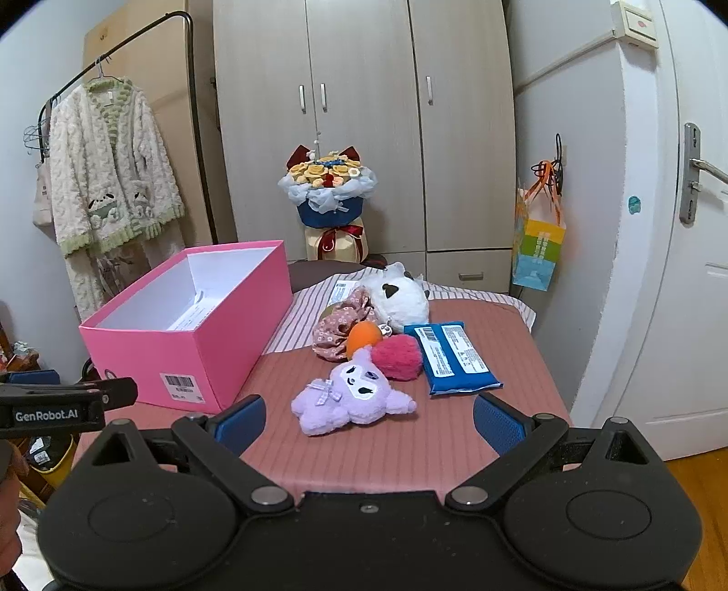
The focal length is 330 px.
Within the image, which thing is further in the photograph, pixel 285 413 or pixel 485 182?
pixel 485 182

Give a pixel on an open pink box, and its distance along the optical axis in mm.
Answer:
(182, 350), 296 mm

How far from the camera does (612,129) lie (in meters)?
0.471

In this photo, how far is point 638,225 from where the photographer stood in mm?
504

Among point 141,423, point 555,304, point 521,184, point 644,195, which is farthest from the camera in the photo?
point 521,184

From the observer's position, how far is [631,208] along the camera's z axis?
494 millimetres

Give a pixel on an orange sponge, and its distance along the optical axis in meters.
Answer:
(364, 337), 0.399 meters

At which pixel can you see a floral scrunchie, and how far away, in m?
(339, 328), 0.421 m

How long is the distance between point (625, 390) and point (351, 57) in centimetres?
130.8

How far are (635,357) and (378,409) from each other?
28.50 inches

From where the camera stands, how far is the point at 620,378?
2.217 feet

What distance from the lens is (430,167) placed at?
108.1 cm

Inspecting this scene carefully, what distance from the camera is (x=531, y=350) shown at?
1.391 ft

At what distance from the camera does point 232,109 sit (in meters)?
0.965

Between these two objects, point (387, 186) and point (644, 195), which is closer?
point (644, 195)

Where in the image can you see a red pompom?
(398, 357)

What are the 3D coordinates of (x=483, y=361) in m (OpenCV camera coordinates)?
(0.145, 0.050, 0.408)

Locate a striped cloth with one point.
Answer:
(310, 314)

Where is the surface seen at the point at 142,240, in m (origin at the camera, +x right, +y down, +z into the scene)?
(-0.844, -0.302, 1.040)

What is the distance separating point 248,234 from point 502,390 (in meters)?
1.111

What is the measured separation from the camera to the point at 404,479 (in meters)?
0.266

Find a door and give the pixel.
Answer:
[683,273]

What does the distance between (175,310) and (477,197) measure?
1.037 m
